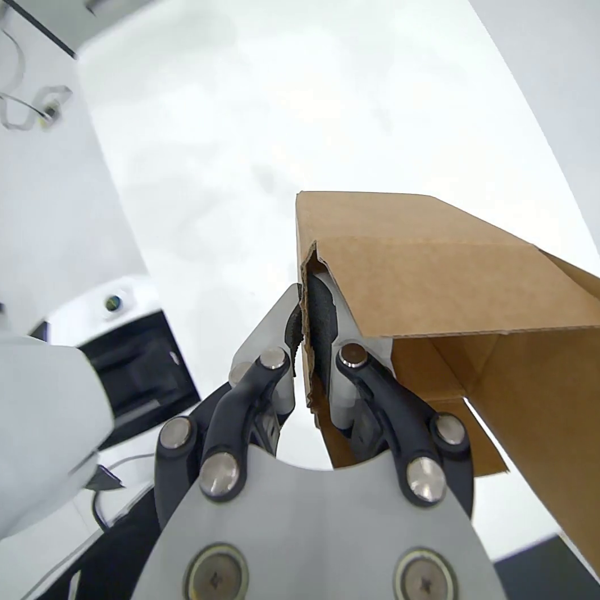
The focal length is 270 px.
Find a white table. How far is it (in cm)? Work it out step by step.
Position in the image: (248, 112)
Edges: (127, 214), (522, 97)
Size in pixels = sqrt((522 - 127)^2 + (214 - 97)^2) = 412 px
Actual size: about 60.0 cm
Distance from the camera = focal length * actual size / size in pixels = 270 * 60.0 / 412 = 39.3 cm
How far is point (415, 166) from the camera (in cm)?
37.4
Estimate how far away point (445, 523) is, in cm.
5.1
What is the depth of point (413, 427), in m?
0.067
